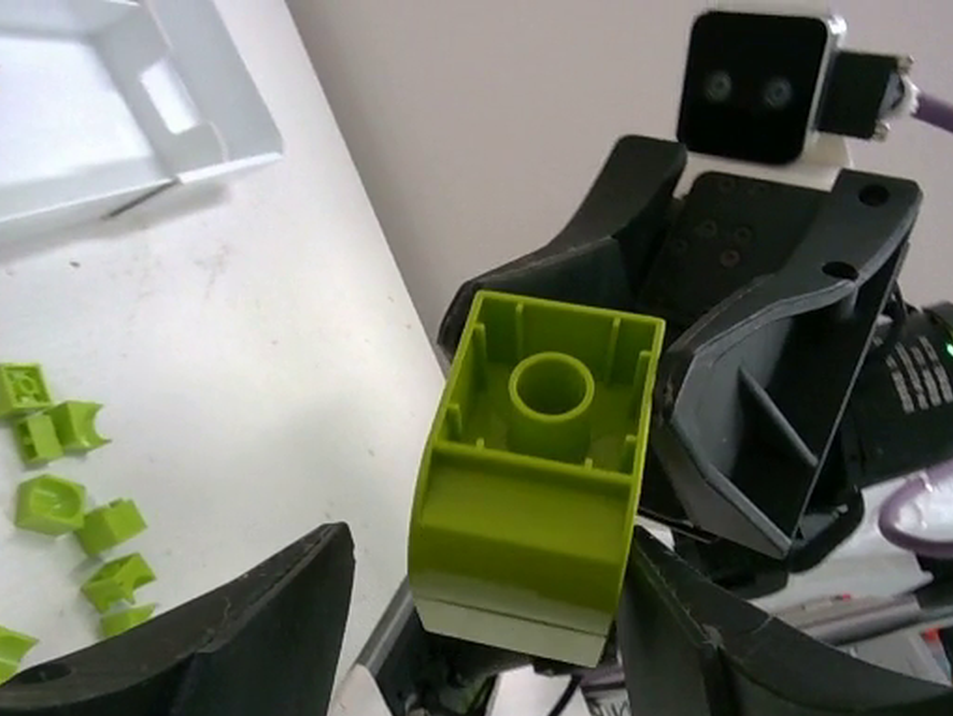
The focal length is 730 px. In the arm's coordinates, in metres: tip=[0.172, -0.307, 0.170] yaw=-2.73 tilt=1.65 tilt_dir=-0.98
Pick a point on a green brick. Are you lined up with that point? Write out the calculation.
Green brick: pixel (537, 447)
Spot straight below the gripper: (489, 538)
Gap right in the image ~ -0.025 m (as if seen from straight overhead; perspective puts the point's pixel right of the landing spot)
Gap up in the image ~ -0.011 m (as if seen from straight overhead; perspective puts the point's pixel above the landing spot)
Image right, in the arm's axes = (cos(yaw), sin(yaw)) = (cos(-2.73), sin(-2.73)) = (-0.916, -0.400)
Image up, in the arm's axes = (-sin(yaw), cos(yaw)) = (0.400, -0.916)
Move = gap right * image right + gap up * image up = -0.025 * (-0.916, -0.400) + (-0.011) * (0.400, -0.916) = (0.019, 0.020) m
Target = tip + move = (0.172, -0.307) + (0.019, 0.020) = (0.191, -0.287) m
Length of the move = sqrt(0.019**2 + 0.020**2) = 0.028 m
Lined up (within 0.02 m)? 0.028 >= 0.02, so no
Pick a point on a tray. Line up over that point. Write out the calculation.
Tray: pixel (126, 101)
Spot straight below the gripper: (489, 538)
Gap right in the image ~ -0.094 m
Gap up in the image ~ 0.285 m
Image right, in the arm's axes = (cos(yaw), sin(yaw)) = (cos(-2.73), sin(-2.73)) = (-0.916, -0.400)
Image up, in the arm's axes = (-sin(yaw), cos(yaw)) = (0.400, -0.916)
Move = gap right * image right + gap up * image up = -0.094 * (-0.916, -0.400) + 0.285 * (0.400, -0.916) = (0.200, -0.223) m
Target = tip + move = (0.172, -0.307) + (0.200, -0.223) = (0.372, -0.530) m
Length of the move = sqrt(0.200**2 + (-0.223)**2) = 0.300 m
Lined up before moving (within 0.02 m)? 0.300 >= 0.02, so no
